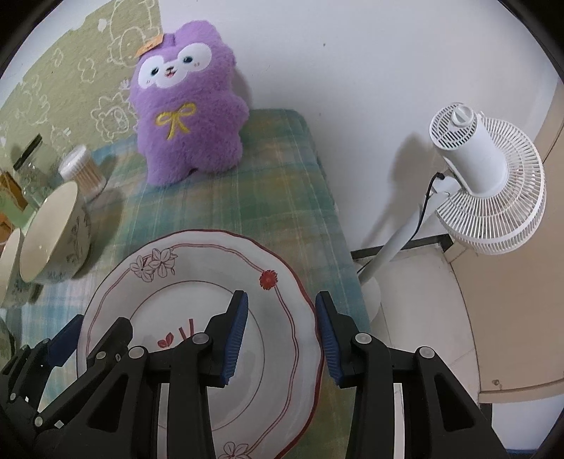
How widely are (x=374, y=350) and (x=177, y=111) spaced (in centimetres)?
24.6

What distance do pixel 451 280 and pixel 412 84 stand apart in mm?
1020

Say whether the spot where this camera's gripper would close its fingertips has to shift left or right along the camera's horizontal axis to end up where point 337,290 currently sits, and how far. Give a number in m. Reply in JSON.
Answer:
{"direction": "right", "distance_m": 0.043}

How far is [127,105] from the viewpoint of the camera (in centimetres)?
24.1

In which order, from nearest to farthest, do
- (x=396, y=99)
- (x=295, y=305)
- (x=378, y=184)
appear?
(x=295, y=305) < (x=396, y=99) < (x=378, y=184)

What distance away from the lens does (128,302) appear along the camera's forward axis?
13.7 centimetres

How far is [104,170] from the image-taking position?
0.871 feet

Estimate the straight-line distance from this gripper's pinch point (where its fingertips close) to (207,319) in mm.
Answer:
57

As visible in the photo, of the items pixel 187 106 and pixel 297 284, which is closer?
pixel 297 284

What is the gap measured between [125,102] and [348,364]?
43.1cm

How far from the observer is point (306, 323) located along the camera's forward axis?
0.110m

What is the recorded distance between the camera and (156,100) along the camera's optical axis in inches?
6.46

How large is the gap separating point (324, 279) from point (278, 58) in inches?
12.33

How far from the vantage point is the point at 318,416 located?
0.115 meters

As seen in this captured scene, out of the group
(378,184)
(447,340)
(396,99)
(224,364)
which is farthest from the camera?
(447,340)

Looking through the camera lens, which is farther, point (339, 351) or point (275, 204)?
point (275, 204)

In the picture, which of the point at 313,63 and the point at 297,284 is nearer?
the point at 297,284

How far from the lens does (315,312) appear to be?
0.368 feet

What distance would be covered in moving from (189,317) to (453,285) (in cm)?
122.6

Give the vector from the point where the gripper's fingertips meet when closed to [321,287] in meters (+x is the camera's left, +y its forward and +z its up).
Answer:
(-0.031, 0.035, 0.001)

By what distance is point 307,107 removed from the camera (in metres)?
0.324

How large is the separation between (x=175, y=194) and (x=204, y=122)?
87mm

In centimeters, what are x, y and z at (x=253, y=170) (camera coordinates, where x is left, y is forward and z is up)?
(3.0, 23.1, 8.0)

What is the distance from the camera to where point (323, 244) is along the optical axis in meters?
0.183

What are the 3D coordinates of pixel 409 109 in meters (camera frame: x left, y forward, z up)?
(-0.262, 0.324, 0.270)

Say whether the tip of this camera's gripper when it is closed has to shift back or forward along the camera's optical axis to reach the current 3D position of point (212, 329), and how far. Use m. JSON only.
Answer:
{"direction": "back", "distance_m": 0.047}

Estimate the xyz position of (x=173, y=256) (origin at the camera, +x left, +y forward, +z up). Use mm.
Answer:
(81, 151, -11)
